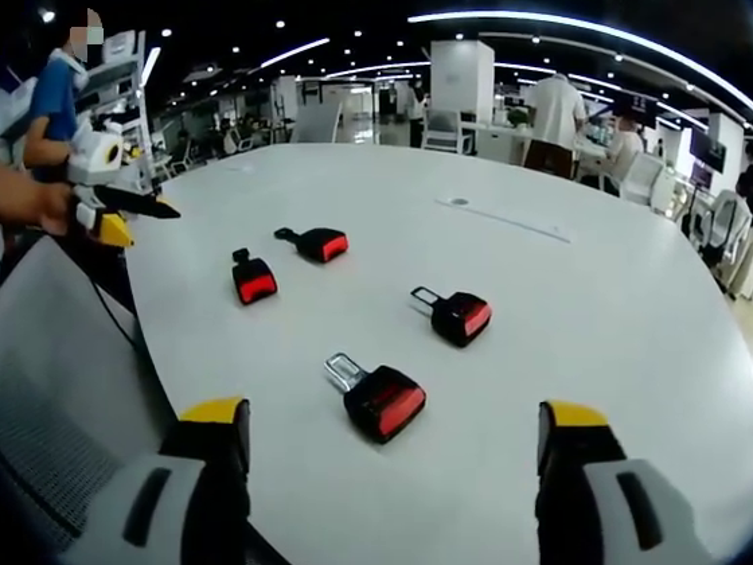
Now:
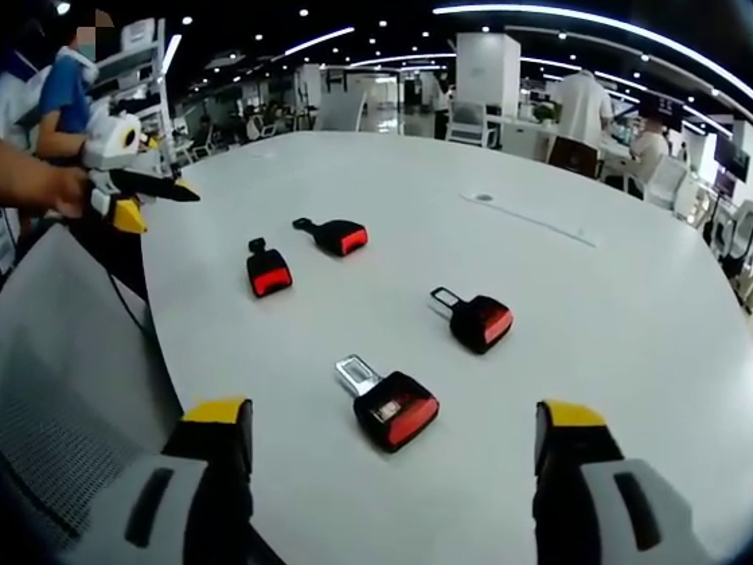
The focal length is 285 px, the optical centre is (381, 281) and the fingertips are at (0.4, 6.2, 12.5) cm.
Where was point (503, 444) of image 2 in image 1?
[491, 431]
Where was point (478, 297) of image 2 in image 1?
[456, 294]
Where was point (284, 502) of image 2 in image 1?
[280, 500]
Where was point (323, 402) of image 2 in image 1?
[314, 400]
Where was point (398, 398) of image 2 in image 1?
[386, 390]
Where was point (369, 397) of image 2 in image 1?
[357, 391]
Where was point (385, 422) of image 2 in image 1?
[376, 413]
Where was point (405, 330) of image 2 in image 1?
[387, 328]
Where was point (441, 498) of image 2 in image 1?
[434, 485]
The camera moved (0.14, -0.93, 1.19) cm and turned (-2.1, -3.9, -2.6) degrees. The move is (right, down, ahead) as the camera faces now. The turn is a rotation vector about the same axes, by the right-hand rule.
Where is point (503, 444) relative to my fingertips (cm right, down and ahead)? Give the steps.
Same point in image 1: (491, 431)
Lens distortion: too large to triangulate
Estimated depth ≈ 17.4 cm
Right of the camera ≈ 9.1 cm
Down from the camera ≈ 12.2 cm
Offset = (right, down, depth) − fingertips = (9.1, 12.2, 17.4) − (0.4, 6.2, 12.5) = (8.7, 6.0, 4.9) cm
Between the fingers? no
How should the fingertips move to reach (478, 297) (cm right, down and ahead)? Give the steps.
Same point in image 1: (456, 294)
Lens distortion: small
Corrected for the turn = (456, 294) rotated by (2.1, 3.9, 2.6) degrees = (477, 288)
Disparity in y = 288 − 297 = -9 px, too small to triangulate
Estimated depth ≈ 27.2 cm
Right of the camera ≈ 9.5 cm
Down from the camera ≈ 1.7 cm
Offset = (right, down, depth) − fingertips = (9.5, 1.7, 27.2) − (0.4, 6.2, 12.5) = (9.1, -4.5, 14.7) cm
Between the fingers? no
